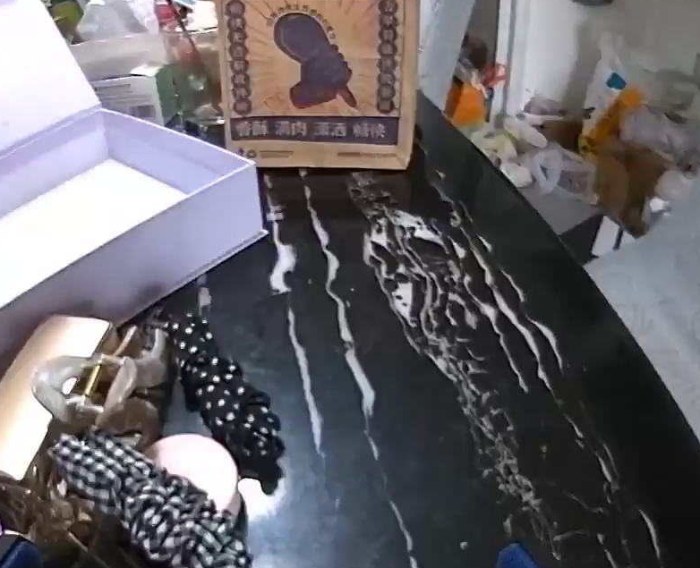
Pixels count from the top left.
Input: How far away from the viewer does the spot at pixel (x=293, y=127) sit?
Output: It's about 44.2 cm away.
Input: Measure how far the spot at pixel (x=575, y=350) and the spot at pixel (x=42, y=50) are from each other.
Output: My estimate is 51.1 cm.
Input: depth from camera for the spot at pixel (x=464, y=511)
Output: Depth: 23.1 cm.
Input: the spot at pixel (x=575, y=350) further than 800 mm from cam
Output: No.
